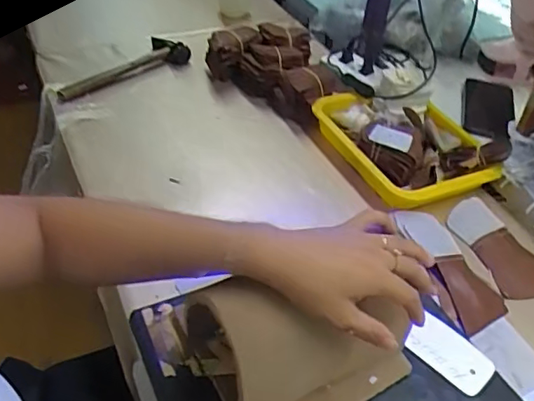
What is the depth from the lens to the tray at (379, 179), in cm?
81.5
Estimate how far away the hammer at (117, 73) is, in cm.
93.9
